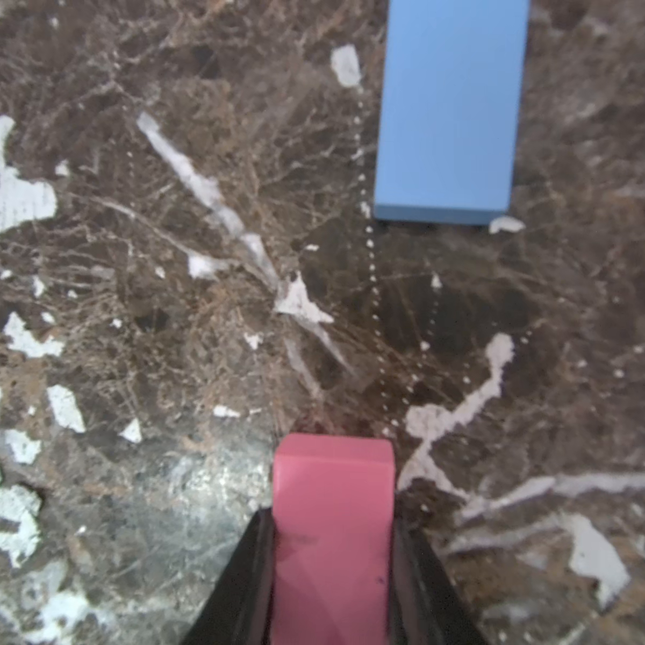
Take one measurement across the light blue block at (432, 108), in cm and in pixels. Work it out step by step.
Real size ≈ 2.9 cm
Edges: (381, 104), (518, 115)
Size in pixels = sqrt((518 - 381)^2 + (115 - 104)^2) = 137 px
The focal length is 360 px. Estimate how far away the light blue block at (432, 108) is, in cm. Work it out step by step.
Depth = focal length * real size / size in pixels = 360 * 2.9 / 137 = 7.6 cm
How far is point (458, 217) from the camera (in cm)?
8.5
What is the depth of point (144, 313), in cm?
10.4
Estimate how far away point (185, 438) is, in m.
0.105
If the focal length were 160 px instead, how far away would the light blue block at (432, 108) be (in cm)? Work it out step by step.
Depth = focal length * real size / size in pixels = 160 * 2.9 / 137 = 3.4 cm
